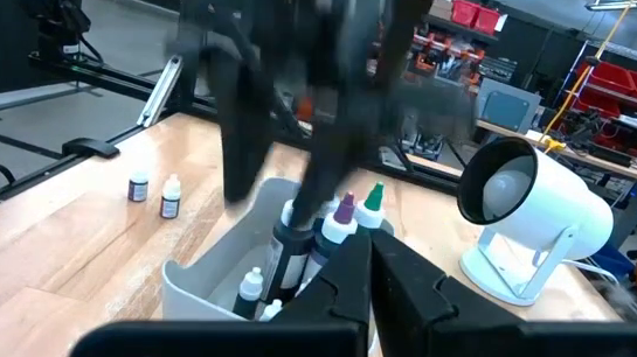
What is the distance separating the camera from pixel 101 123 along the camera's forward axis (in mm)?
2465

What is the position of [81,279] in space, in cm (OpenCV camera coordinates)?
(-19.1, 8.1, 31.0)

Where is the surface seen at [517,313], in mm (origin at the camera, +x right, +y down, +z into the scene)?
(232, 158, 432)

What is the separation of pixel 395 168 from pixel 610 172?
2.22m

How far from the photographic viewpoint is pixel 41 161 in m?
1.90

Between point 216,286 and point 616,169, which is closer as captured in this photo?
point 216,286

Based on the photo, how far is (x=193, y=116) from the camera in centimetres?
71.2

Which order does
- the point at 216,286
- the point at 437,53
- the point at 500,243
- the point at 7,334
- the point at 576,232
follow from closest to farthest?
the point at 7,334 < the point at 216,286 < the point at 576,232 < the point at 500,243 < the point at 437,53

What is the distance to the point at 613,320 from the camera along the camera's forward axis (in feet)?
1.56

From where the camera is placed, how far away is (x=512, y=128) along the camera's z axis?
2136mm

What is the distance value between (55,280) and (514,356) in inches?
13.95

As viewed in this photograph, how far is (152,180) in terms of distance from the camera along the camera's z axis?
477mm

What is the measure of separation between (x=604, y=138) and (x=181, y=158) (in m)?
3.78

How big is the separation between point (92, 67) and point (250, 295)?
25.51 inches

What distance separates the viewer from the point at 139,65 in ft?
10.48

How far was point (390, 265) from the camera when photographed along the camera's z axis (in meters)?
0.08

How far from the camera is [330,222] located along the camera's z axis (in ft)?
0.98

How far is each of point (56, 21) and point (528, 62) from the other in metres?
4.73

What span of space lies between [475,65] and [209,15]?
2229mm

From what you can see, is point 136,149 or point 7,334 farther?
point 136,149

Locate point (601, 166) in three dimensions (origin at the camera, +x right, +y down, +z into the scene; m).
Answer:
(1.708, -0.074, 2.207)

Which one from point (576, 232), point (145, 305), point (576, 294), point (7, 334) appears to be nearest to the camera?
point (7, 334)
